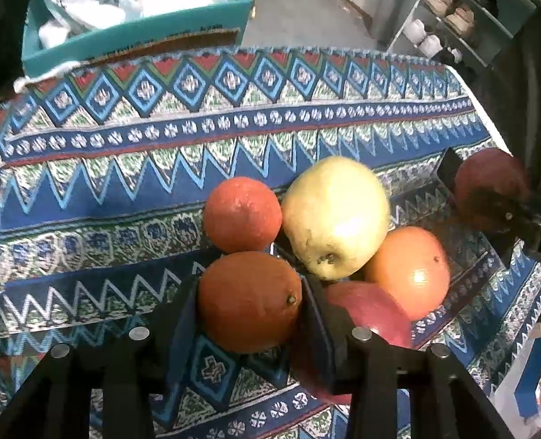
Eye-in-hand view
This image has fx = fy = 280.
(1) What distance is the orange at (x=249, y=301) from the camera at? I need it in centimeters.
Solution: 10 centimeters
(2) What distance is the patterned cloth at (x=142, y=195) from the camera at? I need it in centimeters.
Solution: 16 centimeters
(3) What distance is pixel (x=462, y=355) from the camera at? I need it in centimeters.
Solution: 18 centimeters
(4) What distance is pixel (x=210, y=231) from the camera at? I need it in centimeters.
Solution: 14 centimeters
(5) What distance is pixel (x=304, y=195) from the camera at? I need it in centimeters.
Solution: 15 centimeters
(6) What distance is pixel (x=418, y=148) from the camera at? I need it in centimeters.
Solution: 27 centimeters
